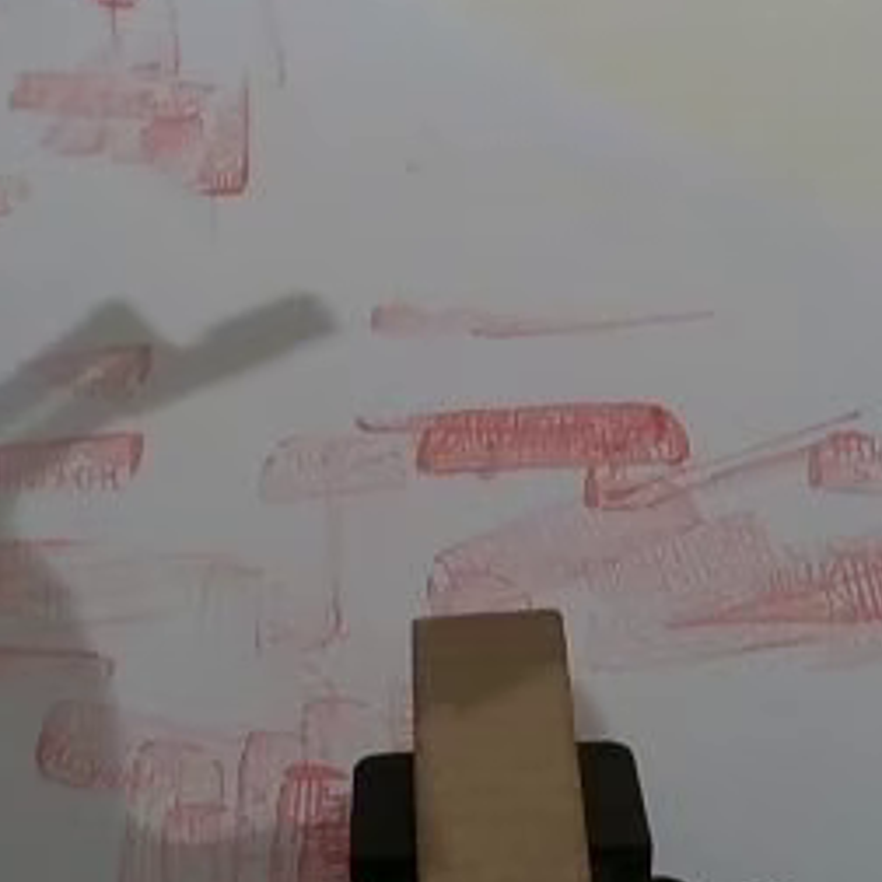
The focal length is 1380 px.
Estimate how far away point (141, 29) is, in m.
0.237
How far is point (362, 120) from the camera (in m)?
0.221
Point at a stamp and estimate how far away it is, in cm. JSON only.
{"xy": [491, 726], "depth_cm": 15.3}
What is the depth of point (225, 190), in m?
0.213
